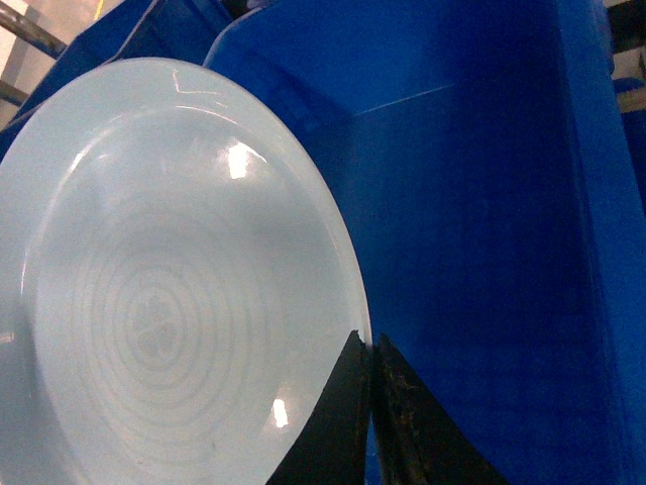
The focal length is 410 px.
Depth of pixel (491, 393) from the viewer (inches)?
11.5 in

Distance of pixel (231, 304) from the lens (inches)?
5.0 in

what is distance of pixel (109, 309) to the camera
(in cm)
14.9 cm

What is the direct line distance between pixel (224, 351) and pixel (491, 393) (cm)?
23.3 cm

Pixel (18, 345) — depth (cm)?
16.2 cm

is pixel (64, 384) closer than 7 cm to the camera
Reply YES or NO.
NO

